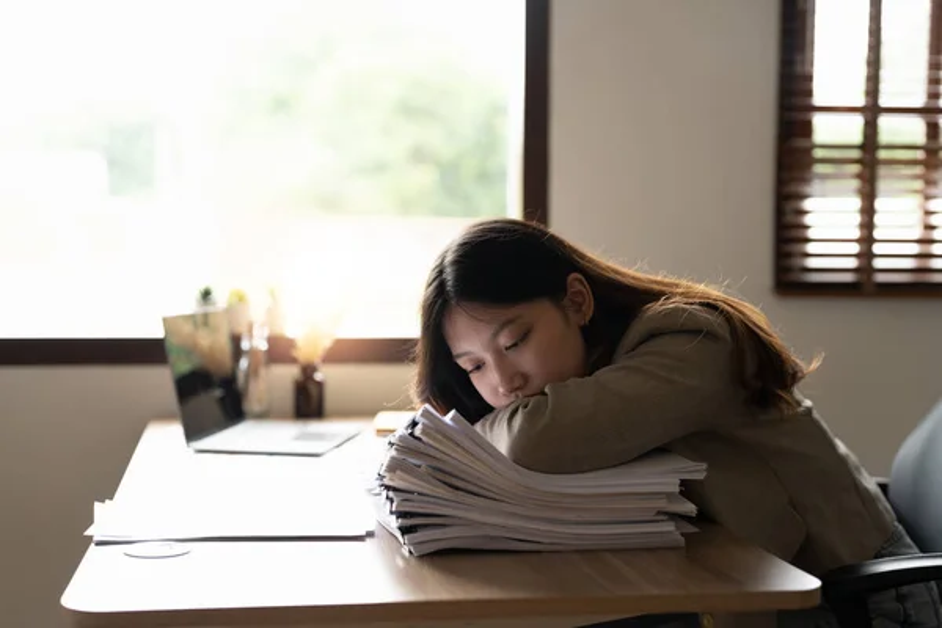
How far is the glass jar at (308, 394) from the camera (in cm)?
246.1
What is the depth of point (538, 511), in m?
1.253
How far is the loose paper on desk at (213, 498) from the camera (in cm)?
144.5
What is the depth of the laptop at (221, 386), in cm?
222.7
